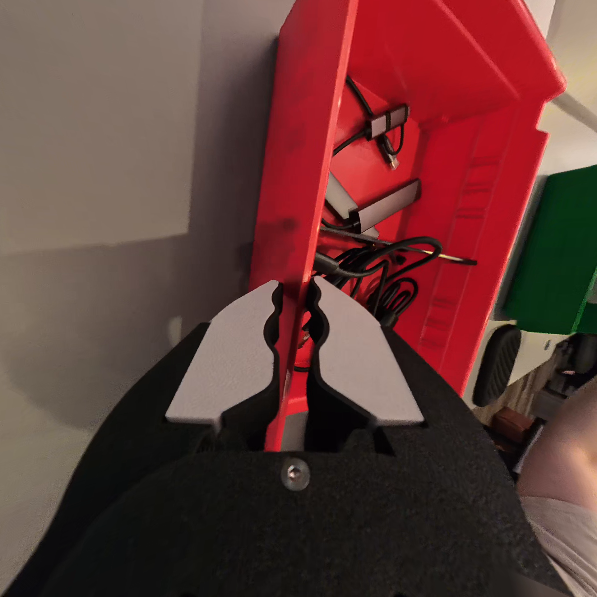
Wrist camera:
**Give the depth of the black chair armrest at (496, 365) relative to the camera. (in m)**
0.512 meters.

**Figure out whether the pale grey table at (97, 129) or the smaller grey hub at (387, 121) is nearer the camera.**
The pale grey table.

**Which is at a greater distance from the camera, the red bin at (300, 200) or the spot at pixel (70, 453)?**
The spot at pixel (70, 453).

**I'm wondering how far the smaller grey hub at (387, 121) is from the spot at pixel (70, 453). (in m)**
0.357 meters.

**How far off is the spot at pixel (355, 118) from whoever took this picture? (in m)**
0.213 meters.

